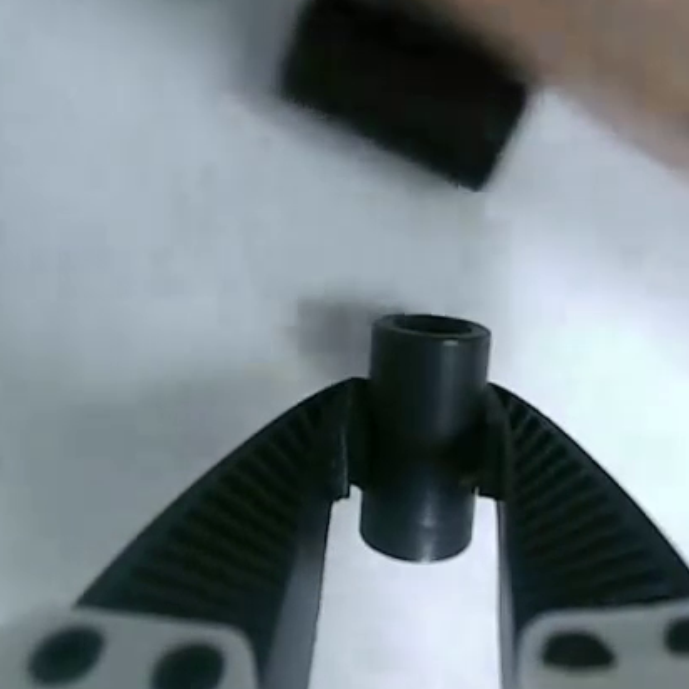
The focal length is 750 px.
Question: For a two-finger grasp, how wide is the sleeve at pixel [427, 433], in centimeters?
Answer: 1.8

